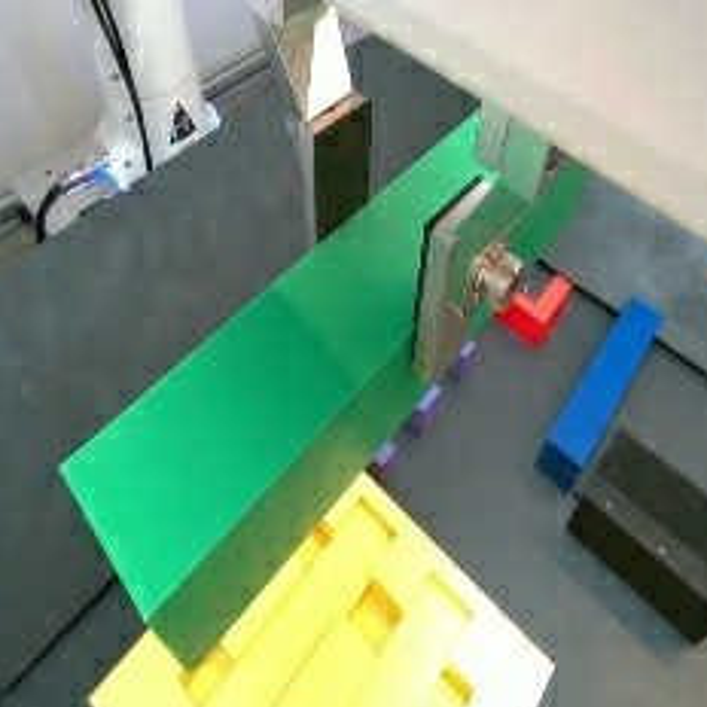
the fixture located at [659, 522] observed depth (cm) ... 43.6
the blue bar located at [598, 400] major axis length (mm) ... 200
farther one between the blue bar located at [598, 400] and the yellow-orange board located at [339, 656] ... blue bar
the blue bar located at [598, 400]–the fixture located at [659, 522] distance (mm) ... 99
